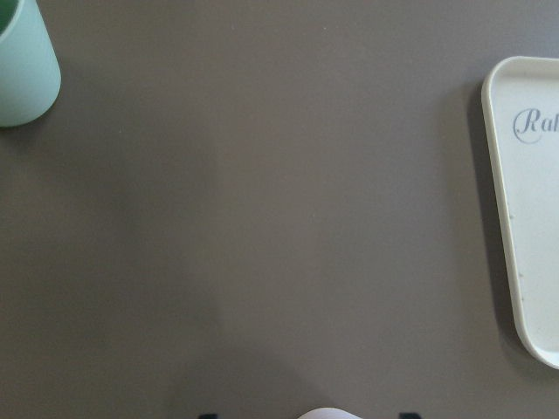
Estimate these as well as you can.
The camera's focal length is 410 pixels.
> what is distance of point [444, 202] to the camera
277 mm.
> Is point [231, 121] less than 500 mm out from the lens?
Yes.
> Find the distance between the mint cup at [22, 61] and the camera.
179 mm.
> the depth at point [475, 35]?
306 mm.
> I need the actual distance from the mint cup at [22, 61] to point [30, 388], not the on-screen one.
161 mm.
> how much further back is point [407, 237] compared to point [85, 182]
37 mm.
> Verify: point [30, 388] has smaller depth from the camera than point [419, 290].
Yes.
